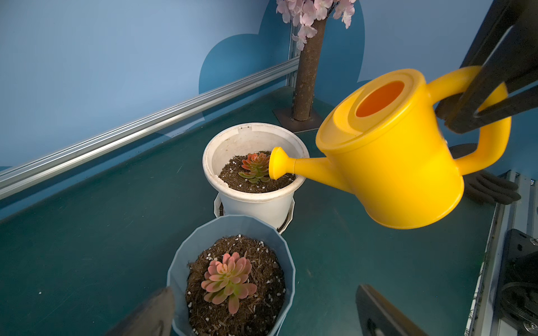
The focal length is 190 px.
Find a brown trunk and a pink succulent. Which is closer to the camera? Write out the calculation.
Brown trunk: pixel (307, 73), depth ~ 50.6 cm
Pink succulent: pixel (228, 279), depth ~ 22.0 cm
Depths: 22.0 < 50.6
Closer to the camera: pink succulent
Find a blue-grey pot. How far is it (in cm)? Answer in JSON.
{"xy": [180, 261], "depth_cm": 22.0}
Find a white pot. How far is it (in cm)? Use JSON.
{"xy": [253, 206], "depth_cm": 26.1}
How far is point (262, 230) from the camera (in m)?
0.250
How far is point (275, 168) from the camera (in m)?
0.242
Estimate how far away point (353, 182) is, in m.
0.189
